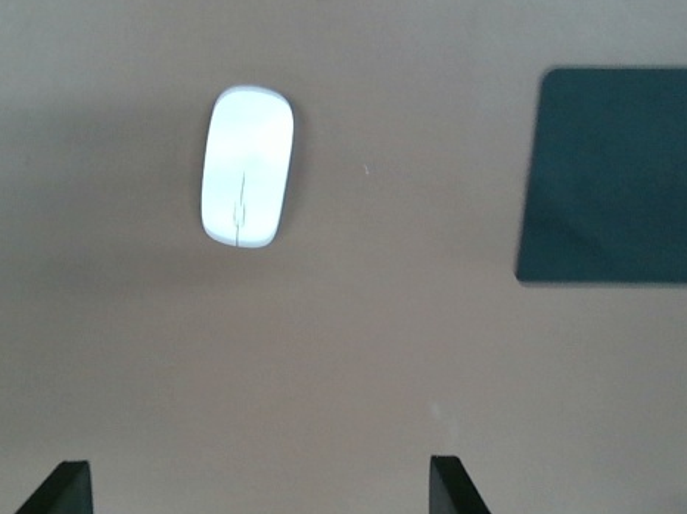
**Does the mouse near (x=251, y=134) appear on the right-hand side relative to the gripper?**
No.

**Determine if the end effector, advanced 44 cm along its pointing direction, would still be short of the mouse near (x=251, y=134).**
No.

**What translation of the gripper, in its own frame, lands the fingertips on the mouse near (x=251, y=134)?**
Left by 2.4 cm, then up by 12.4 cm, then forward by 24.9 cm.

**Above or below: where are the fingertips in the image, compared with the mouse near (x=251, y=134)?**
Below.

